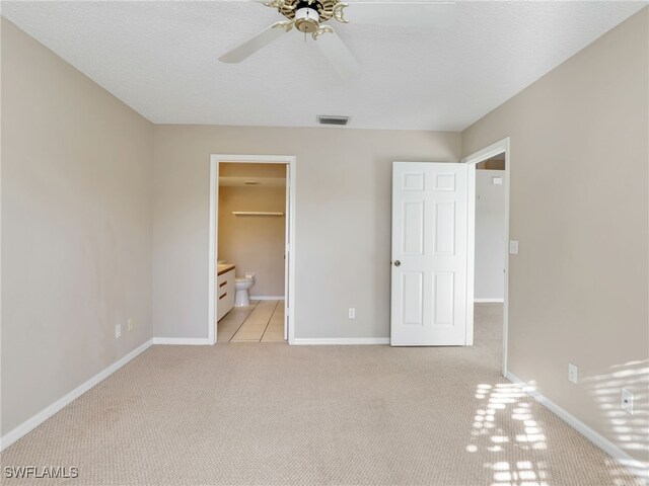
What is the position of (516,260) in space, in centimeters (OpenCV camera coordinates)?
(165, 15, 278)

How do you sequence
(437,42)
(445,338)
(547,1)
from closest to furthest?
(547,1)
(437,42)
(445,338)

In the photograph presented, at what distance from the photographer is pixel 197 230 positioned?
3.67 meters

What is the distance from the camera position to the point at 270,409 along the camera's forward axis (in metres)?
2.32

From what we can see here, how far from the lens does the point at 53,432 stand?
2.03 m

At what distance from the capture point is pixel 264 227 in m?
6.43

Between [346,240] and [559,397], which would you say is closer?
[559,397]

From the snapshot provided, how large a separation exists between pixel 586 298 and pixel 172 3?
9.81ft

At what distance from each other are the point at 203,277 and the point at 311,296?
125cm

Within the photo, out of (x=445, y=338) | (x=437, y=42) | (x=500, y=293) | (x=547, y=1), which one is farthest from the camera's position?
(x=500, y=293)

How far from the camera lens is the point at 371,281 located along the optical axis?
3.77 m

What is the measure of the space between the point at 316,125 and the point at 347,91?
87cm

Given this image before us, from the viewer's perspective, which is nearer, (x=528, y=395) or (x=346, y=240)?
(x=528, y=395)

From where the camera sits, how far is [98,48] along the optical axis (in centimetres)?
216

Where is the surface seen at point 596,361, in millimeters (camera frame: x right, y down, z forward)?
(1656, 725, 1974)

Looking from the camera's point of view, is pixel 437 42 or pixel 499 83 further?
pixel 499 83

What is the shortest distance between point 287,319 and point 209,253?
1.17 metres

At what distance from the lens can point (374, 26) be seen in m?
1.90

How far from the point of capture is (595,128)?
2002 mm

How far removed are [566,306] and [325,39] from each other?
2.29 metres

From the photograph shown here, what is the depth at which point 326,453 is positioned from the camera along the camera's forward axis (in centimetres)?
185

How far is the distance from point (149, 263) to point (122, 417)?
1779 mm

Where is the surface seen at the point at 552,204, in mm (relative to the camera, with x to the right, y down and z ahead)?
(1657, -284, 2361)
